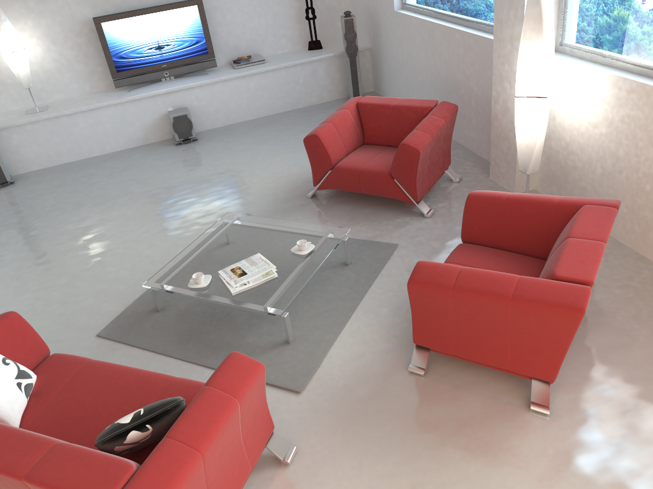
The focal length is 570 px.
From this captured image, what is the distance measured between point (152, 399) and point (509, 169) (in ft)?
11.8

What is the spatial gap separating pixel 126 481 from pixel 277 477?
0.96 m

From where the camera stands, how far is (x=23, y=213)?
20.0ft

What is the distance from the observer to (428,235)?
15.3 feet

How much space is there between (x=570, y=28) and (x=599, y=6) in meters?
0.33

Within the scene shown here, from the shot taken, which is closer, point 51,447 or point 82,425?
point 51,447

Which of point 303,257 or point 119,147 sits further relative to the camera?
point 119,147

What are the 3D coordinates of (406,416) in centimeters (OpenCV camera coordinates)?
(44, 95, 313)

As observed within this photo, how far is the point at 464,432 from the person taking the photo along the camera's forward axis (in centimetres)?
299

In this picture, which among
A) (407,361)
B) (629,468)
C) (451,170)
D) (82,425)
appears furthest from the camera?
(451,170)

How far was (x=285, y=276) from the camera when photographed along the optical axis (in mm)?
3920

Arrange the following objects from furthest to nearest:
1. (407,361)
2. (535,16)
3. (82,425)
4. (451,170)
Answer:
(451,170), (535,16), (407,361), (82,425)

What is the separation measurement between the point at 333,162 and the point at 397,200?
27.3 inches

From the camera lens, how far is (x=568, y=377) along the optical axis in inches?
126

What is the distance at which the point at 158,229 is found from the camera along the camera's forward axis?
17.6 ft

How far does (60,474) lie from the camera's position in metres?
2.18

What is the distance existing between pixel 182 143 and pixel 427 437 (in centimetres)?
546

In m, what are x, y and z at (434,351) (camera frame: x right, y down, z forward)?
(0.65, 0.64, 3.38)

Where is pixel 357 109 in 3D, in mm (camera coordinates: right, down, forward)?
(303, -1322, 5543)

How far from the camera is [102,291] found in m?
4.59

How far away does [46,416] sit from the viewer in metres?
2.95

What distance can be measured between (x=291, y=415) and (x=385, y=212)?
92.8 inches

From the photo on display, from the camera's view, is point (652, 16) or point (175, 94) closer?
point (652, 16)
